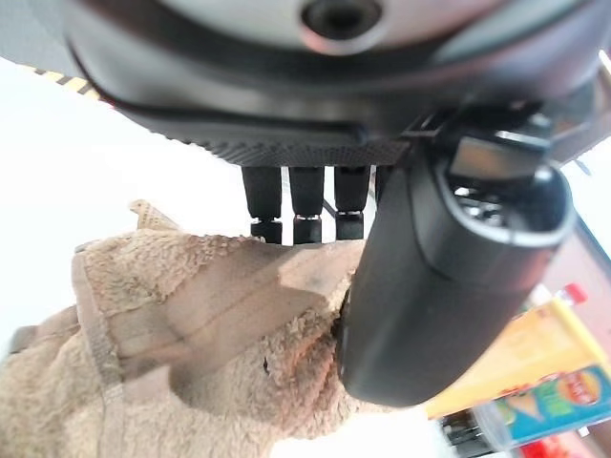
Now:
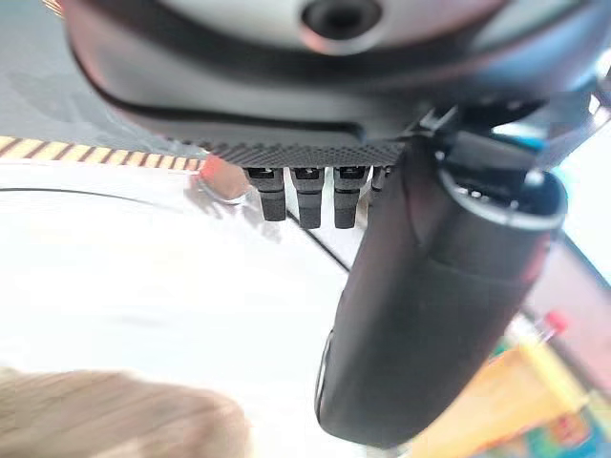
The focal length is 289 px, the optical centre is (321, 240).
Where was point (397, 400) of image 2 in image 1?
on the gripper
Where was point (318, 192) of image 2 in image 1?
on the gripper
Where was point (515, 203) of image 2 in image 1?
on the gripper
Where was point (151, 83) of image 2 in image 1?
on the gripper
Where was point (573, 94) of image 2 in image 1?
on the gripper
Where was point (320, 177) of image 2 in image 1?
on the gripper
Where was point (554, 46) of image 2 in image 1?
on the gripper
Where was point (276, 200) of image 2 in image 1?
on the gripper
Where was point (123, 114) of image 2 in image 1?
on the gripper
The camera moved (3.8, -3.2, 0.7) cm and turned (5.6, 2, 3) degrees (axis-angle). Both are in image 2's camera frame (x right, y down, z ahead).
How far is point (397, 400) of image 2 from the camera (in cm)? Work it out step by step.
Same point in image 1: it moves with the camera, so can't triangulate
Depth ~ 7.0 cm
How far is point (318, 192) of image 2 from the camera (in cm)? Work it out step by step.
Same point in image 1: it moves with the camera, so can't triangulate
Depth ~ 15.7 cm
